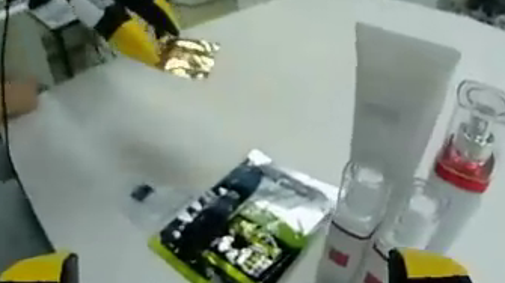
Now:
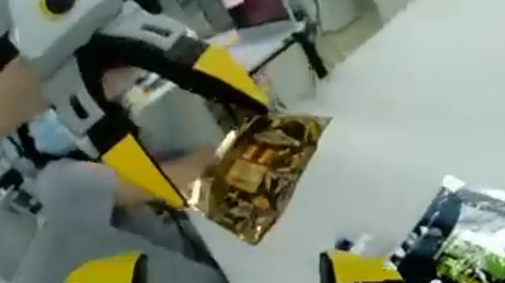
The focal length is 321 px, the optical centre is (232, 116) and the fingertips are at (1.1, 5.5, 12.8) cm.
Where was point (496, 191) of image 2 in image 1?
[300, 174]
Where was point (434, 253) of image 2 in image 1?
[230, 213]
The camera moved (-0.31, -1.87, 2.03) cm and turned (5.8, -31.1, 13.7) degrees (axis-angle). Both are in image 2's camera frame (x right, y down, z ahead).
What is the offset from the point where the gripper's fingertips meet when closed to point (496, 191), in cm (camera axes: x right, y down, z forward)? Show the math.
In image 1: (300, 174)
Lens distortion: too large to triangulate
Depth ≈ 21.6 cm
Right of the camera ≈ 24.5 cm
Down from the camera ≈ 7.0 cm
Offset = (right, down, depth) - fingertips = (24.5, 7.0, 21.6) - (1.1, 5.5, 12.8) = (23.4, 1.5, 8.8) cm
Between the fingers? no
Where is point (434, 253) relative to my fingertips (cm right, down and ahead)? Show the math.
In image 1: (230, 213)
Lens distortion: too large to triangulate
Depth ≈ 21.5 cm
Right of the camera ≈ 17.2 cm
Down from the camera ≈ 11.7 cm
Offset = (right, down, depth) - fingertips = (17.2, 11.7, 21.5) - (1.1, 5.5, 12.8) = (16.1, 6.2, 8.7) cm
Between the fingers? no
